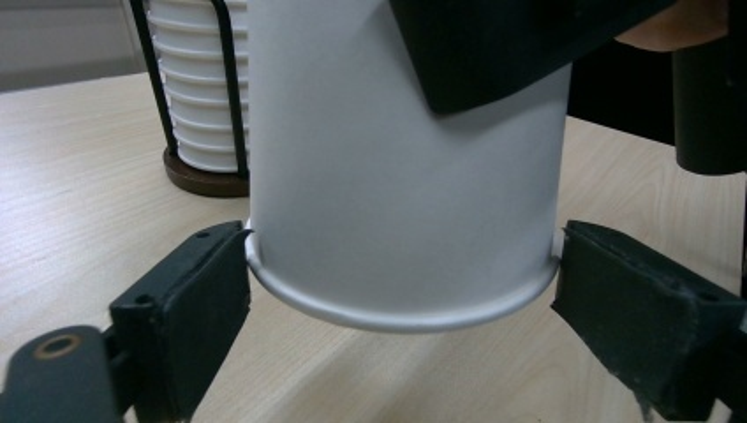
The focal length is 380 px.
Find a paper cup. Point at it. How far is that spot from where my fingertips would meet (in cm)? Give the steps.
Where the fingertips would meet: pixel (408, 233), depth ≈ 11.2 cm
Paper cup: pixel (406, 196), depth ≈ 6.9 cm
Forward = object depth − fingertip depth = 6.9 − 11.2 = -4.3 cm
Right of the fingertips ≈ -0.4 cm
Down from the fingertips ≈ -0.9 cm
Total distance = √(forward² + right² + down²) = √((-4.3)² + (-0.4)² + (-0.9)²) = 4.4 cm
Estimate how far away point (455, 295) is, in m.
0.076
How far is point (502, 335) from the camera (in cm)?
18.0
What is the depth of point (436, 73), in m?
0.061
